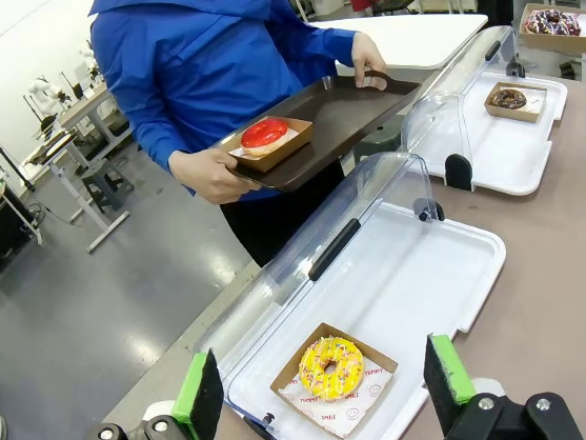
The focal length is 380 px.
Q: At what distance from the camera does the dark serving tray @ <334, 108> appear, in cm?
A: Approx. 73.9 cm.
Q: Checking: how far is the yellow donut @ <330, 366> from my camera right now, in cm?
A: Approx. 51.0 cm.
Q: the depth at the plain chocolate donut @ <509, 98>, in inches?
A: Approx. 30.9 in.
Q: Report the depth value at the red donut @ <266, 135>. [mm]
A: Approx. 653 mm.
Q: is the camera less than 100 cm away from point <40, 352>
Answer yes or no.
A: No.
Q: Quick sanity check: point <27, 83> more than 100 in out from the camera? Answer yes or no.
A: Yes.
